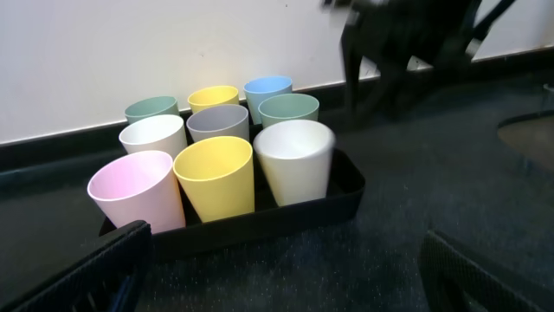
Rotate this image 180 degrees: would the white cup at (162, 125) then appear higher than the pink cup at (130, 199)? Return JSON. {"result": "no"}
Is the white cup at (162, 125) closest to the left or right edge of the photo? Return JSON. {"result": "left"}
